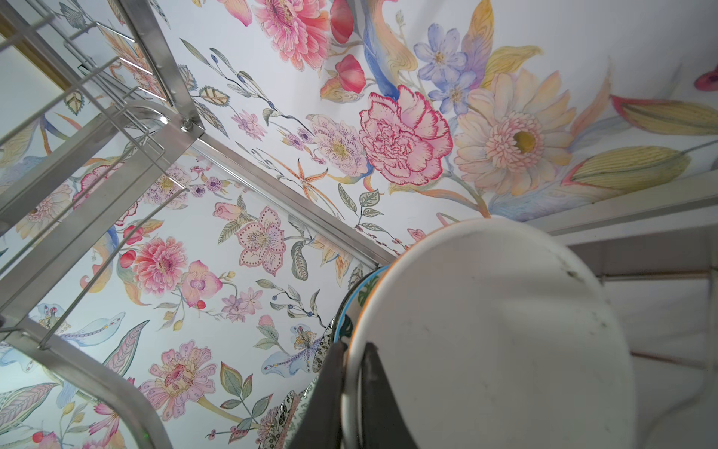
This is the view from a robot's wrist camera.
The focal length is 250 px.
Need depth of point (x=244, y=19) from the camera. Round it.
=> About 30cm from the camera.
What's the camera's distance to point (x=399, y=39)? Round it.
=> I'd say 23cm.
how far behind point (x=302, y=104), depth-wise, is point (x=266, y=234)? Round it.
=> Point (x=266, y=234) sits 34cm further back.
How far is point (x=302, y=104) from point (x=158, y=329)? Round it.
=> It comes to 61cm.
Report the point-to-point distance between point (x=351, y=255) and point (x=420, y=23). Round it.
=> About 61cm apart.
